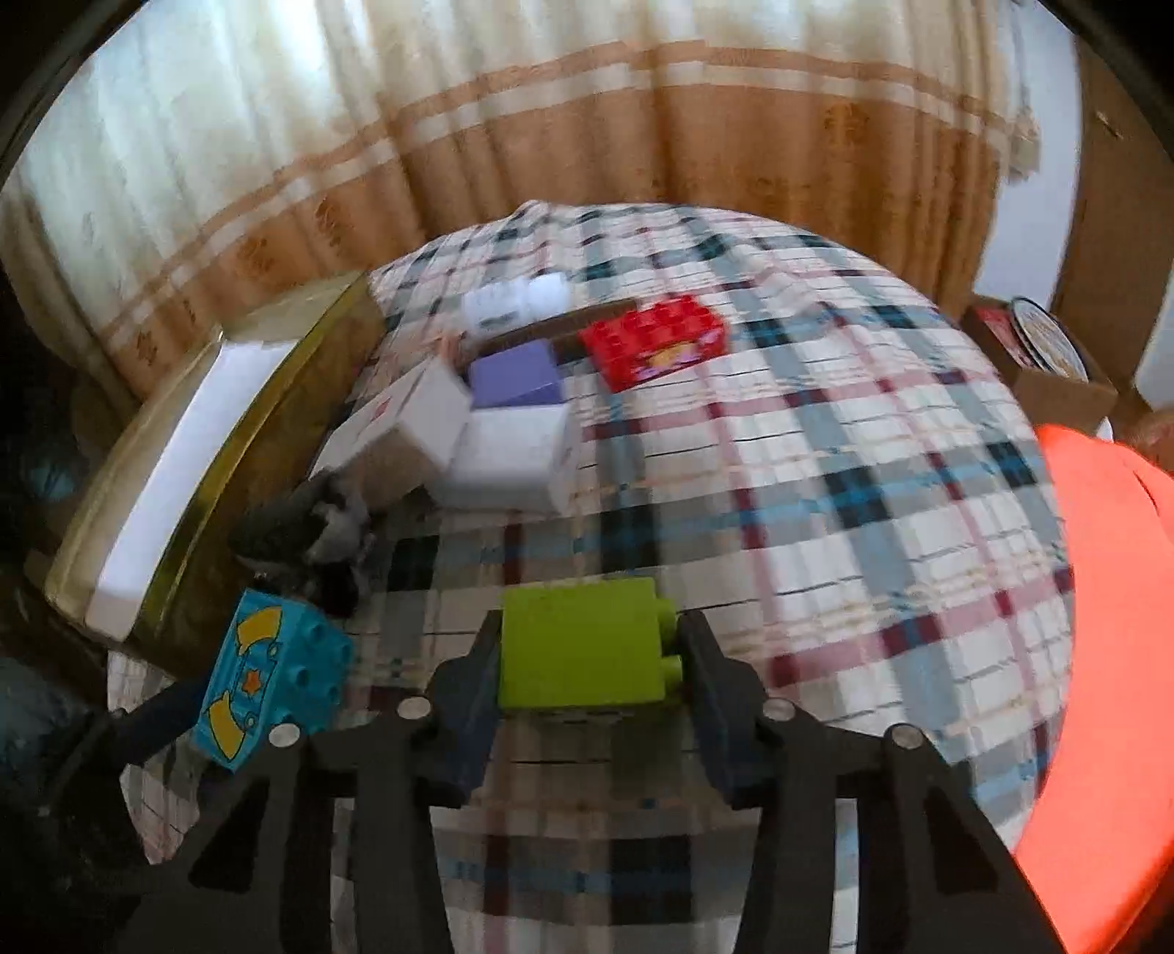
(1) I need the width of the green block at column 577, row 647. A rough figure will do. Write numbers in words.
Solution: four centimetres
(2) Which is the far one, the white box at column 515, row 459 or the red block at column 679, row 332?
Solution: the red block
